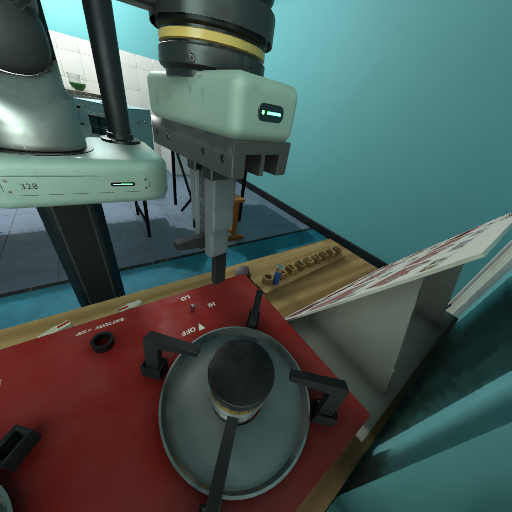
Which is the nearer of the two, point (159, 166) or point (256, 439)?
point (256, 439)

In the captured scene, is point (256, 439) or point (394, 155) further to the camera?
point (394, 155)

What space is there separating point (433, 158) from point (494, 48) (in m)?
0.59

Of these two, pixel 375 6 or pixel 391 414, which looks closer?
pixel 391 414

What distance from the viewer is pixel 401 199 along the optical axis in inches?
68.29

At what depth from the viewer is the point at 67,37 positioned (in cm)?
237.1

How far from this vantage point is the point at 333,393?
0.18m

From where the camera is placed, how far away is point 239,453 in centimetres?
18.1

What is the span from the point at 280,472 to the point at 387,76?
238.6 cm

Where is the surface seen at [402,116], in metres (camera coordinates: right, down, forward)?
(1.137, -1.083, 1.611)

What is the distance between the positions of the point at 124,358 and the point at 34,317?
1303 millimetres

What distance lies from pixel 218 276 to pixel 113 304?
257 millimetres

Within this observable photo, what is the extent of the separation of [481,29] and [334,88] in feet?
3.24

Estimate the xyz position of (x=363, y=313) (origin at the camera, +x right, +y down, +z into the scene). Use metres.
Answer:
(0.161, 0.086, 0.312)

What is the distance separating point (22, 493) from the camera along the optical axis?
147mm

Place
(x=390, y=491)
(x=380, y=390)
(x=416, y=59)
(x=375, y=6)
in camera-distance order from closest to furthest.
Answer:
(x=390, y=491), (x=380, y=390), (x=416, y=59), (x=375, y=6)

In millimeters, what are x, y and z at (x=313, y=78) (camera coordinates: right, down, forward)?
(589, -1817, 2125)

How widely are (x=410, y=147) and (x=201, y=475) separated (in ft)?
7.10

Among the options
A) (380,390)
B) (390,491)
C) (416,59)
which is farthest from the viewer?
(416,59)

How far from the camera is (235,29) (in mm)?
103

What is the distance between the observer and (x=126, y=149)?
48.9 centimetres

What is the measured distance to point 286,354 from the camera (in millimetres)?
257

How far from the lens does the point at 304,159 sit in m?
2.43
